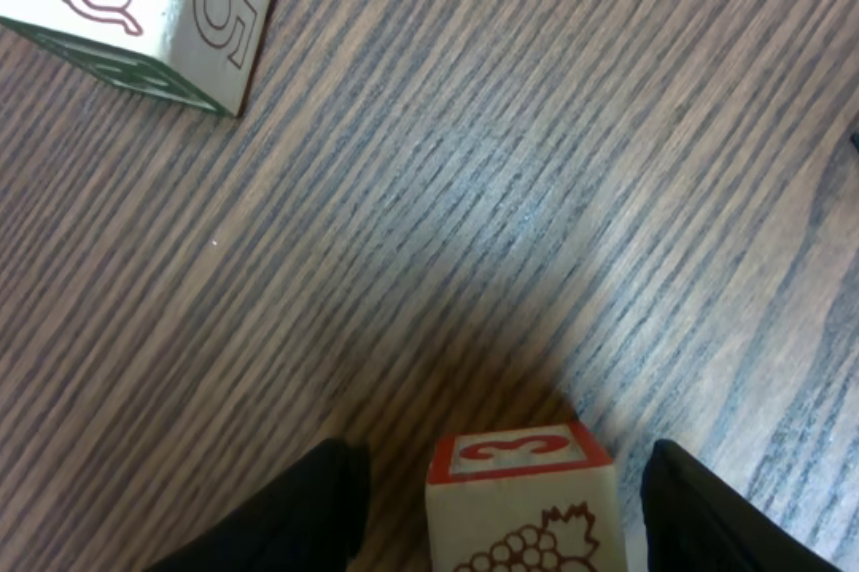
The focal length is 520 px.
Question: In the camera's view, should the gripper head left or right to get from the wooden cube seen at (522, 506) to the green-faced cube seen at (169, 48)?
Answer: left

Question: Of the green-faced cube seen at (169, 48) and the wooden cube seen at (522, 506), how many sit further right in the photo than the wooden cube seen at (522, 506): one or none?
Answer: none

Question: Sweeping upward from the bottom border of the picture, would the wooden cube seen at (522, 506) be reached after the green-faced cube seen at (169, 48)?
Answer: no

